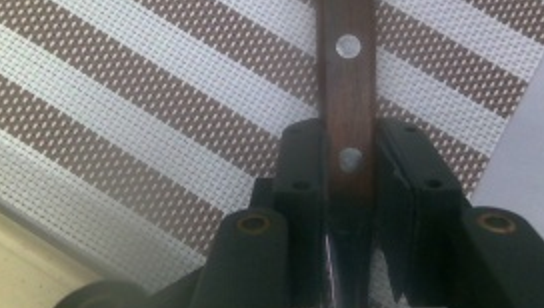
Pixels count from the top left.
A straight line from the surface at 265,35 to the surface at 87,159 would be 54 mm long.
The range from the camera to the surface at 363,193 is 87 mm.
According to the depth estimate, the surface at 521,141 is 105 mm from the camera.
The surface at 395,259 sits 77 mm from the camera.
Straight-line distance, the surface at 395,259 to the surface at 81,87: 85 mm.
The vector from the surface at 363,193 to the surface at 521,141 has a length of 49 mm.
